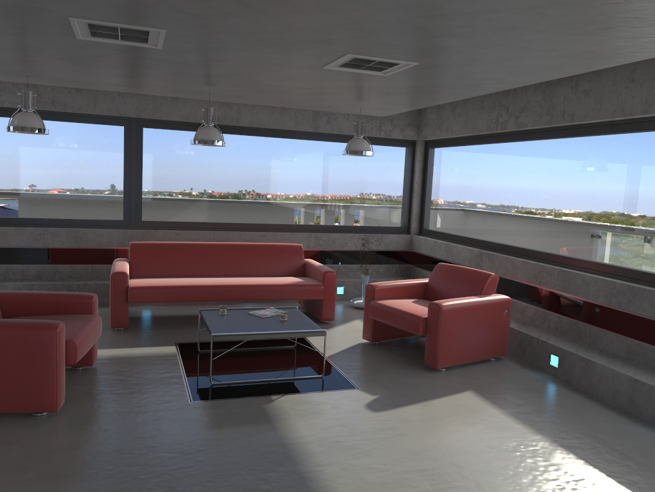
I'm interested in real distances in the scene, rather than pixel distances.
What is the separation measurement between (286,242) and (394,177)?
2052mm

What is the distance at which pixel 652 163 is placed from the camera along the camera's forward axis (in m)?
5.11

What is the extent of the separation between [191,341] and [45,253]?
9.06ft

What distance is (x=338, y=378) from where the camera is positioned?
16.7 ft

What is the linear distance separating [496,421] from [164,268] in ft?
14.4

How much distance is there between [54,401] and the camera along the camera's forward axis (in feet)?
13.0

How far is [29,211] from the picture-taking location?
7363 millimetres

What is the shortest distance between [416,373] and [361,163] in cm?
424

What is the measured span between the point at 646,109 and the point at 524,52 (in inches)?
77.8

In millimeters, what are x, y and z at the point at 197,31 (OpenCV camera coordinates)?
(-818, -1348, 3563)

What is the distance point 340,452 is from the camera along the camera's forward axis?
369 cm

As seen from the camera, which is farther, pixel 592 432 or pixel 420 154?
pixel 420 154

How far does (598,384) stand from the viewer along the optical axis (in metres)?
4.93

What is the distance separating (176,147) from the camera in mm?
7857

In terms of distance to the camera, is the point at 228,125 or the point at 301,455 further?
the point at 228,125

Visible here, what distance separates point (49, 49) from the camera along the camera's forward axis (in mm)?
4327

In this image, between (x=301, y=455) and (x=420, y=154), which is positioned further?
(x=420, y=154)

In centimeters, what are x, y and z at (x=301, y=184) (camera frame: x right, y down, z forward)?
(-39, -93, 850)

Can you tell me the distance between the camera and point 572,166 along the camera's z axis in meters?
6.02

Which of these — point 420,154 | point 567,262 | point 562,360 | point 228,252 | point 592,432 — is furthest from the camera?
point 420,154

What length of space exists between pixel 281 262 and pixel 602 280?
12.6 ft

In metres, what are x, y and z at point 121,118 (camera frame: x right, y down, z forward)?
(-2.73, -1.69, 7.51)

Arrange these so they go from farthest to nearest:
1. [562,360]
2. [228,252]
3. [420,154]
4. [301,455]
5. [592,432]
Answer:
[420,154] → [228,252] → [562,360] → [592,432] → [301,455]
